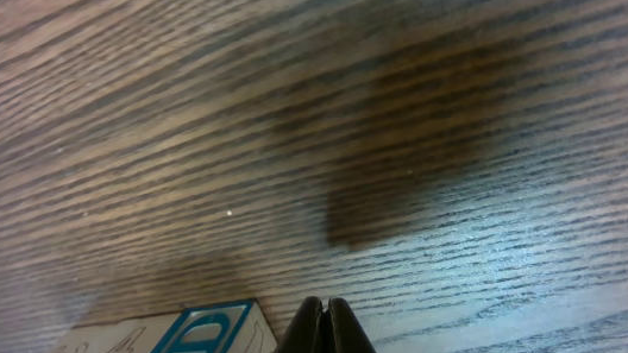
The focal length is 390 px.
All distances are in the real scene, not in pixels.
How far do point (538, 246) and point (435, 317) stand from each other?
36 mm

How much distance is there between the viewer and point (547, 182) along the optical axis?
90mm

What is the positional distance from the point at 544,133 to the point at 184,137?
3.61 inches

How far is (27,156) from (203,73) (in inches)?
2.86

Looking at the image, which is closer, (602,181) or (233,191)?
(602,181)

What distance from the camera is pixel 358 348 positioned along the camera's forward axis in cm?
6.6

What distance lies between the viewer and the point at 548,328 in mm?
104

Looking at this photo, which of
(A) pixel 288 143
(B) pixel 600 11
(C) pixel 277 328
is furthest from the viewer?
(C) pixel 277 328

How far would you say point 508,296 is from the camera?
104 mm

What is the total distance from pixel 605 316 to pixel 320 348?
80 mm

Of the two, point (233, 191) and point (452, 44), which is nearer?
point (452, 44)

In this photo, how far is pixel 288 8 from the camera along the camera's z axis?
9.0 cm

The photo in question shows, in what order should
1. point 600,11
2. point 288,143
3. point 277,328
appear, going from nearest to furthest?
point 600,11 → point 288,143 → point 277,328

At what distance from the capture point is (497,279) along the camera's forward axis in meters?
0.103

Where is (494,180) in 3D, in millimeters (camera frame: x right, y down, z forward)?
(44, 1, 93)

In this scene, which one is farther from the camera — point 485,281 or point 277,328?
point 277,328

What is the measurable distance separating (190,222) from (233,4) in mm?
65

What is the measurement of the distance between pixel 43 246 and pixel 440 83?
0.481 ft

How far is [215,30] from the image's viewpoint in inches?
3.77

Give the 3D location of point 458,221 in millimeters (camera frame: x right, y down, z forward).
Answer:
(38, 12, 99)

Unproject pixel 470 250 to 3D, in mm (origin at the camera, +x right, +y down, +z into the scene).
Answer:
(42, 20, 101)

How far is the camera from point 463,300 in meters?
0.108

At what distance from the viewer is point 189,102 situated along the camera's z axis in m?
0.105
